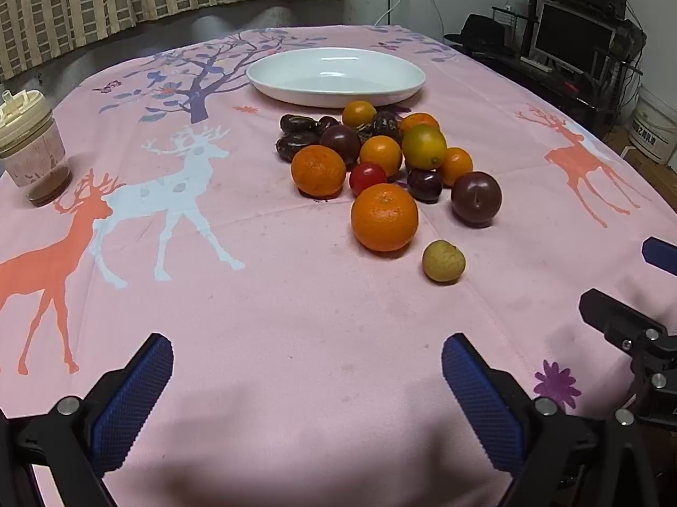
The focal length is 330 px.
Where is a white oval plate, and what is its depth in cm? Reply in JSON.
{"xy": [336, 75], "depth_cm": 46.2}
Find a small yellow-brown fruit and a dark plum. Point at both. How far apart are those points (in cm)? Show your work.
Small yellow-brown fruit: at (444, 261), depth ≈ 18.6 cm
Dark plum: at (476, 199), depth ≈ 21.4 cm
Difference across the image ≈ 5.9 cm
Depth difference = 21.4 - 18.6 = 2.8 cm
Total distance = sqrt(difference across the image^2 + depth difference^2) = sqrt(5.9^2 + 2.8^2) = 6.5 cm
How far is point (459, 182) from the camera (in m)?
0.223
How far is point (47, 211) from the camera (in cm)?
27.0
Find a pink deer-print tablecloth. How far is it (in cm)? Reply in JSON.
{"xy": [204, 269], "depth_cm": 21.1}
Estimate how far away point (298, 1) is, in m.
1.009
